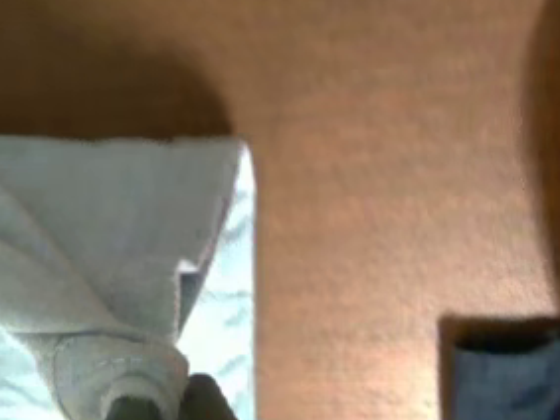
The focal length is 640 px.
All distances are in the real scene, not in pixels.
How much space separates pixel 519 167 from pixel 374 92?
5.8 cm

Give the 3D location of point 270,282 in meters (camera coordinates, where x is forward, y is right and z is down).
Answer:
(0.255, -0.005, 0.028)

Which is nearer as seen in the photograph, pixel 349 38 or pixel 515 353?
pixel 349 38

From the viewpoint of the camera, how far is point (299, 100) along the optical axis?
236mm

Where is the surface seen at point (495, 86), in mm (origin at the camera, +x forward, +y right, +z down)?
(237, 74, -44)

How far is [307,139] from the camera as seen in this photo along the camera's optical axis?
0.788 feet

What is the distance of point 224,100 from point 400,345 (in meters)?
0.117

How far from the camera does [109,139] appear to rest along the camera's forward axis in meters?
0.237

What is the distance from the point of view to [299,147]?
241 mm

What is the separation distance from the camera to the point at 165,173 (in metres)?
0.224

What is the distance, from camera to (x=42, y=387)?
0.864 ft

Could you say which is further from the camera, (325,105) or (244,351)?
(244,351)

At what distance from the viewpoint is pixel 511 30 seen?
232 mm

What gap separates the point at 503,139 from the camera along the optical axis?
24.3 centimetres

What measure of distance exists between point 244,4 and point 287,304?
11.5 cm

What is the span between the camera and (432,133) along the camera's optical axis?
241 millimetres

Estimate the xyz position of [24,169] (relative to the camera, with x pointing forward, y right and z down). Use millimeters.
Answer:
(220, -92, -14)

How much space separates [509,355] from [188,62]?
0.527ft

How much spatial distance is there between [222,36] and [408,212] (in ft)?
0.309

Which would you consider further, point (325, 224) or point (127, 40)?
point (325, 224)

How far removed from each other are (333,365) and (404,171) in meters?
0.082
